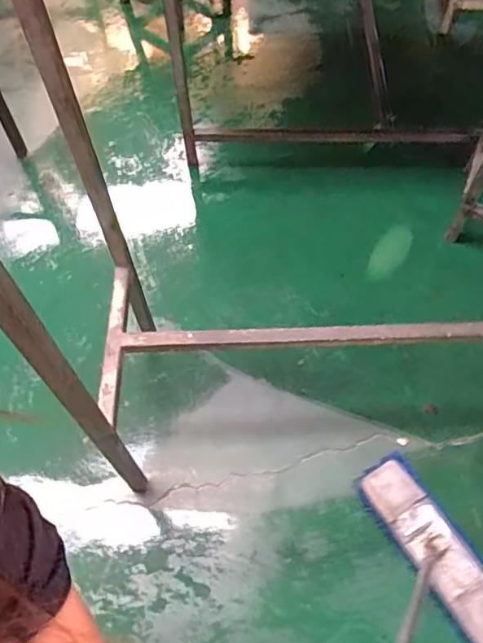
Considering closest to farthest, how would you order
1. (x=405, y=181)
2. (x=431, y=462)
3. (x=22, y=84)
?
1. (x=431, y=462)
2. (x=405, y=181)
3. (x=22, y=84)

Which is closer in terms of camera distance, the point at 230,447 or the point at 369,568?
the point at 369,568

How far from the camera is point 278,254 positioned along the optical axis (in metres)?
1.597

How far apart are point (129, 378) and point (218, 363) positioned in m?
0.218

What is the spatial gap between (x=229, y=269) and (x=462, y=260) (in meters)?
0.677

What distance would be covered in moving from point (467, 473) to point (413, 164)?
957 millimetres

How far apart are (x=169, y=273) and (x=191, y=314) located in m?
0.167

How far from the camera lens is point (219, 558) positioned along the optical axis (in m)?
1.213

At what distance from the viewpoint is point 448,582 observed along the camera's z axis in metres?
1.152

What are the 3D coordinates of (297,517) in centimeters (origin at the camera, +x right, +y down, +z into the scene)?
(12.5, 42.9, 124.3)

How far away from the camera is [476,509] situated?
48.84 inches

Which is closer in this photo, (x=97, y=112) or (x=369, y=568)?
(x=369, y=568)

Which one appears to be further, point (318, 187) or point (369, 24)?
point (369, 24)

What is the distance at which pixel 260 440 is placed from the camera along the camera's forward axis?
1337 millimetres

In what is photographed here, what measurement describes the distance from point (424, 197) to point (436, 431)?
2.351 ft

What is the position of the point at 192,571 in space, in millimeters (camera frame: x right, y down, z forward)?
(-100, 523, 1201)

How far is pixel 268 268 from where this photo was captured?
157.7 centimetres

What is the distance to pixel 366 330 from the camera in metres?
1.074

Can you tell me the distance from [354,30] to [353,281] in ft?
4.645

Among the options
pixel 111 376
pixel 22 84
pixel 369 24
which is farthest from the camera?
pixel 369 24

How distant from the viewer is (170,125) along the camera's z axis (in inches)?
74.23

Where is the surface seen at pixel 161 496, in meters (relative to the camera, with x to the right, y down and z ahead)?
(-0.174, 0.385, 1.270)

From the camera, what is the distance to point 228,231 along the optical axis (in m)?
1.667
